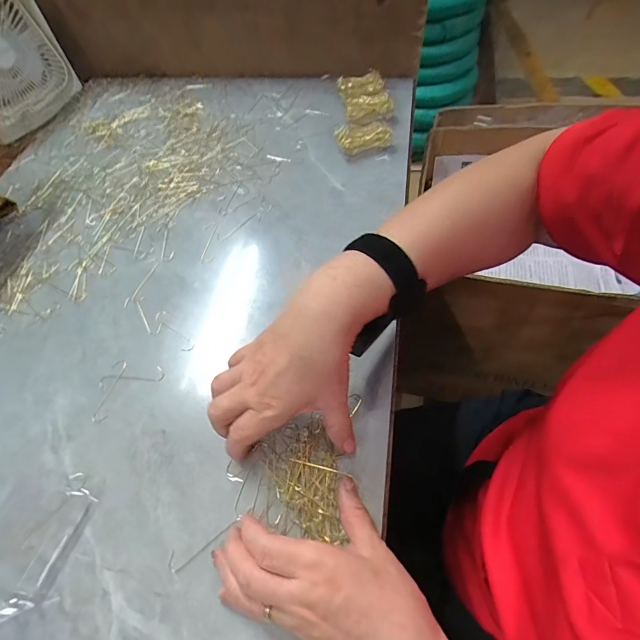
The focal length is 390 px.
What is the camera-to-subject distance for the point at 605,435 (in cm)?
21.2

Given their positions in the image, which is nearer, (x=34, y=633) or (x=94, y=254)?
(x=34, y=633)

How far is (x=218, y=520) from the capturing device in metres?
0.308

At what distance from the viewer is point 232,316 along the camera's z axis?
0.417 metres

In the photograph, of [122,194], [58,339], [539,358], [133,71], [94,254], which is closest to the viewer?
[58,339]

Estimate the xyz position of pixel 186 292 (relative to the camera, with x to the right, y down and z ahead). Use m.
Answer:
(-0.153, -0.031, 0.446)

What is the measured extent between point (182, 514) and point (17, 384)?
226 millimetres

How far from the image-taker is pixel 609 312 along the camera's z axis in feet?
1.661

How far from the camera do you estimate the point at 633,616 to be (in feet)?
0.580

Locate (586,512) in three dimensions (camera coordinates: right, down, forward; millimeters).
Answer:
(143, 103, 208)

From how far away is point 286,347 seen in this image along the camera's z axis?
0.898 ft

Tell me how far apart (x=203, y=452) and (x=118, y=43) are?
0.772 m

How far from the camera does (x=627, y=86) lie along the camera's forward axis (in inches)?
74.96

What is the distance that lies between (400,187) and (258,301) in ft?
0.807

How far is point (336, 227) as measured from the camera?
0.476m

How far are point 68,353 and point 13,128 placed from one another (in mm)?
548

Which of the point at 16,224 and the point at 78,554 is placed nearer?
the point at 78,554

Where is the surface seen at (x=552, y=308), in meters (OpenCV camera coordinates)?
(0.318, -0.016, 0.531)

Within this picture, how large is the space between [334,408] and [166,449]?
163 mm

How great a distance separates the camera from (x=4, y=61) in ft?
2.146

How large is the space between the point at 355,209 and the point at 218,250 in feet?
0.586

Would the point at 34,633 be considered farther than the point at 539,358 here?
No

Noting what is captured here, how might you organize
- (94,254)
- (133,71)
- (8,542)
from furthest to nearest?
(133,71), (94,254), (8,542)
